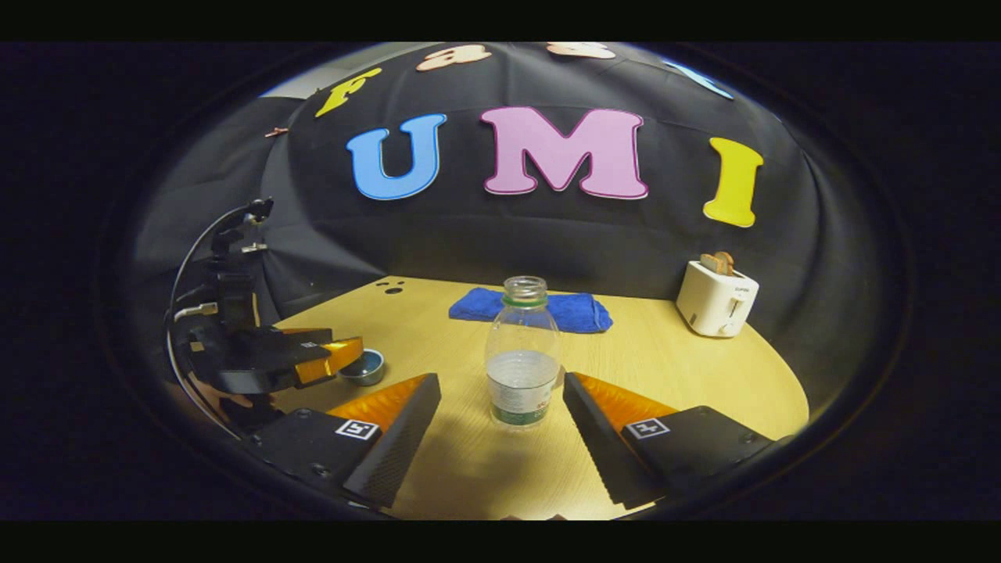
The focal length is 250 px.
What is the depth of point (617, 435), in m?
0.08
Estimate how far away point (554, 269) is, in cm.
65.5
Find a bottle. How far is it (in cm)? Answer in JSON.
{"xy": [522, 341], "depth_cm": 18.8}
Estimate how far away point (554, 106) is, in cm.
42.1
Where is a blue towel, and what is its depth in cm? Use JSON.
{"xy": [579, 313], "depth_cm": 54.0}
